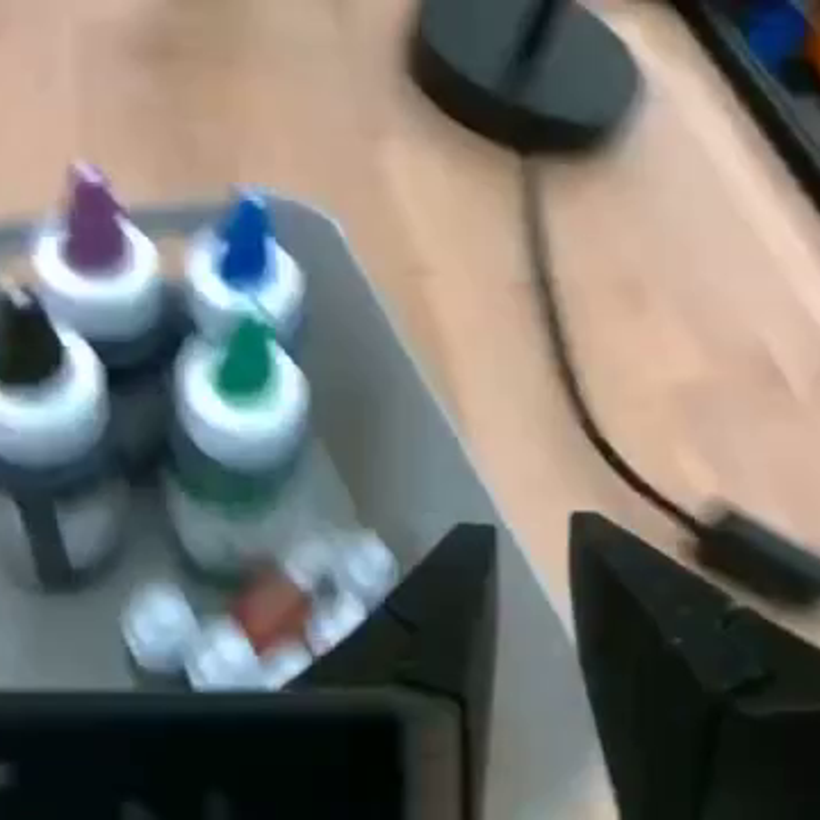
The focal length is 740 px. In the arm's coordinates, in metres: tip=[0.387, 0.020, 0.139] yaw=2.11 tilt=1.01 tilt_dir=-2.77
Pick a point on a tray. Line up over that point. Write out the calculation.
Tray: pixel (470, 497)
Where the gripper would land: (370, 755)
Error right in the image ≈ 0.012 m
Error up in the image ≈ 0.052 m
Image right, in the arm's axes = (cos(yaw), sin(yaw)) = (cos(2.11), sin(2.11)) = (-0.513, 0.858)
Image up, in the arm's axes = (-sin(yaw), cos(yaw)) = (-0.858, -0.513)
Move = error right · image right + error up · image up = 0.012 · (-0.513, 0.858) + 0.052 · (-0.858, -0.513) = (-0.051, -0.016) m
Goal = tip + move = (0.387, 0.020) + (-0.051, -0.016) = (0.336, 0.004) m
Length of the move = √((-0.051)² + (-0.016)²) = 0.053 m
Lined up before moving (within 0.02 m)? 0.053 ≥ 0.02, so no
